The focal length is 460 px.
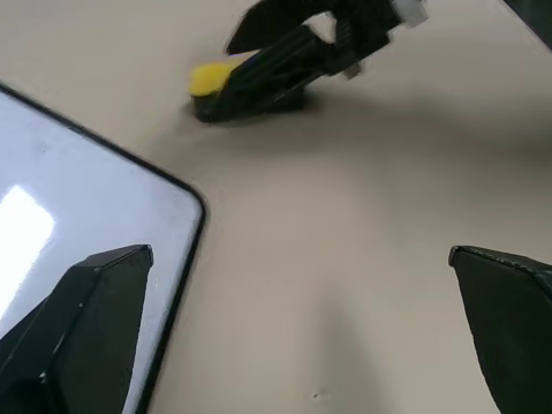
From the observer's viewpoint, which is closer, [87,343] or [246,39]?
[87,343]

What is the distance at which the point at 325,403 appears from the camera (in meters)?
0.157

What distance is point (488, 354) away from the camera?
8.8cm

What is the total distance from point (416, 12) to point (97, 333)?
20.9 centimetres

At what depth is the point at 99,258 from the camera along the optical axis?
85 mm

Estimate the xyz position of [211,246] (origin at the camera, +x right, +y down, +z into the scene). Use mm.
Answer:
(-31, 19, 217)

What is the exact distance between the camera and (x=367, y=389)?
159 mm

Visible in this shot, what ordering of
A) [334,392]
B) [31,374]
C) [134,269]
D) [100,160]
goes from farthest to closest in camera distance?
[100,160]
[334,392]
[134,269]
[31,374]

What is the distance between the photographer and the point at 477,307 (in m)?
0.093

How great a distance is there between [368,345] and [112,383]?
11.6 cm

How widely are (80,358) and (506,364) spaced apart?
72 millimetres

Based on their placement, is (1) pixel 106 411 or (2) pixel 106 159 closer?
(1) pixel 106 411

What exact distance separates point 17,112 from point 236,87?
4.51 inches

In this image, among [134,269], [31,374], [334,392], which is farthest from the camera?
[334,392]

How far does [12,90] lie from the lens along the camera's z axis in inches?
8.00

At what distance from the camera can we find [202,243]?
0.719ft

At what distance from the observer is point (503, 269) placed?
3.31 inches

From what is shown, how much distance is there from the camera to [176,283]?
0.200m

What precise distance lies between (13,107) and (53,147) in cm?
2.5

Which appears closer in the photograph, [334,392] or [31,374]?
[31,374]

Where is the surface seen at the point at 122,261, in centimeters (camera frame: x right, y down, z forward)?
(-2.9, 1.0, 8.4)

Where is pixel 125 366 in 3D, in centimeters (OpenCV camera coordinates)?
(-2.9, 3.0, 8.4)

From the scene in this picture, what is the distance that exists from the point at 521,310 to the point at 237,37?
0.770 ft
